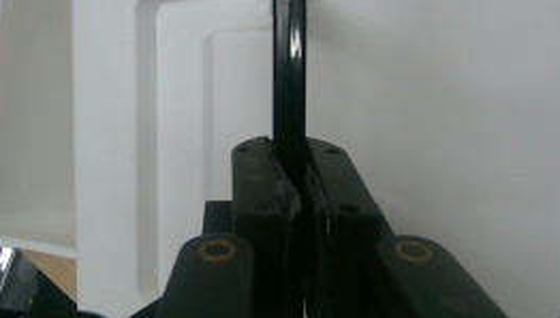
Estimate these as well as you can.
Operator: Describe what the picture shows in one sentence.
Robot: A black gripper closes on a shiny black rod in front of a plain white surface with a raised, rounded outline on its left side.
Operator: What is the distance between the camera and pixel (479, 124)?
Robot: 0.137 meters.
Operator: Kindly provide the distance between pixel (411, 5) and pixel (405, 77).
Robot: 0.023 meters.
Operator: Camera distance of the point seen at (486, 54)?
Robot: 0.141 meters.
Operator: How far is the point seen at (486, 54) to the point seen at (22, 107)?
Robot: 0.327 meters.
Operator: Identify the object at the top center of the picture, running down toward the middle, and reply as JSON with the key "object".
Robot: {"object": "shiny black rod"}
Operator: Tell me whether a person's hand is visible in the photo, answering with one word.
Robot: No
